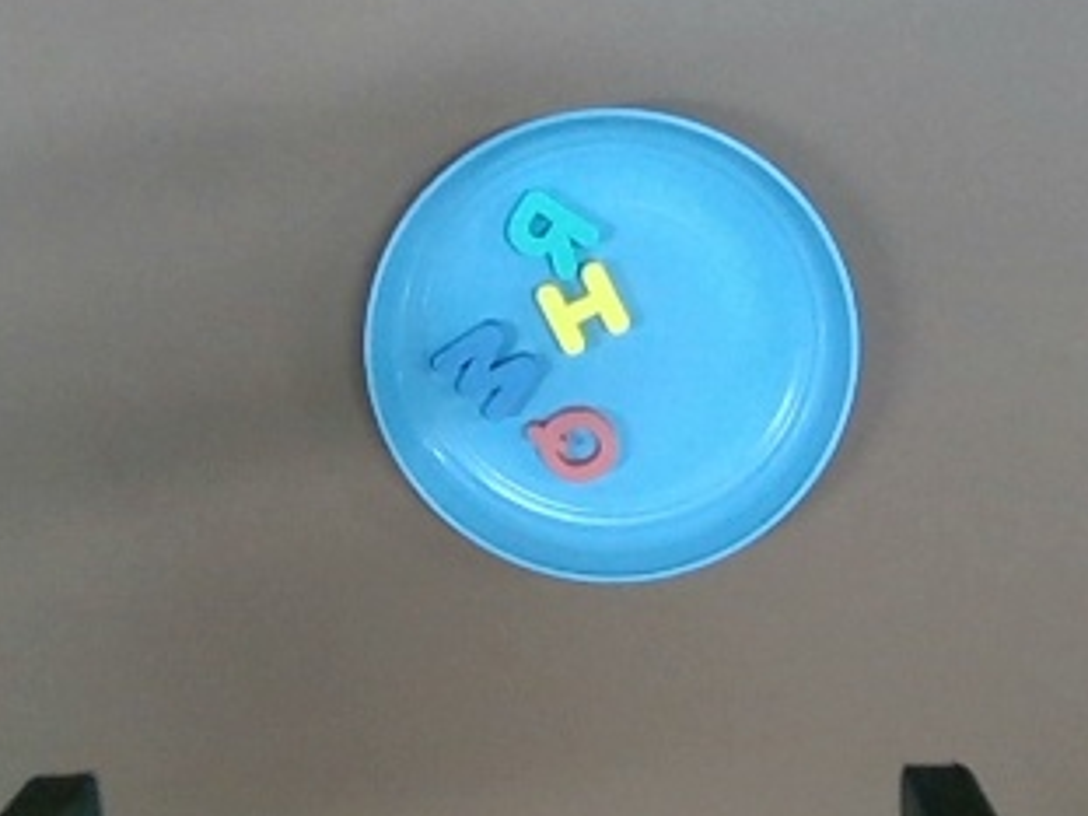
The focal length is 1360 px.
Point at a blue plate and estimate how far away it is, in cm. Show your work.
Pixel: (613, 320)
Opposite edges: (365, 344), (858, 344)
Apparent size = 858 - 365 = 493 px
Physical size ≈ 19.7 cm
Distance = focal length * physical size / apparent size = 1360 * 19.7 / 493 = 54.3 cm
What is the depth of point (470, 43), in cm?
53.5
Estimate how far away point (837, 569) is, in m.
0.589
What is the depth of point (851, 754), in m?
0.611
